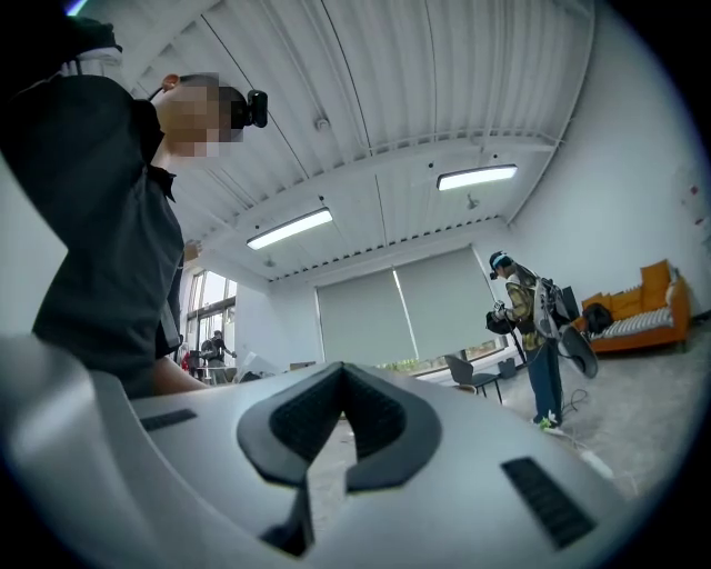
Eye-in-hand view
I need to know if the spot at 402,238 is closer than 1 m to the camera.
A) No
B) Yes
A
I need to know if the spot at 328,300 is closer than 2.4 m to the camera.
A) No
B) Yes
A
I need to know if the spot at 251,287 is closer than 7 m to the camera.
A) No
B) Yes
B
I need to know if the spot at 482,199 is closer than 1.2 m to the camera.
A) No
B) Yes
A
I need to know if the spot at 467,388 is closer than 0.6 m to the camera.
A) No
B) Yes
A
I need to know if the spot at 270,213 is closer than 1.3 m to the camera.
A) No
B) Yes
A
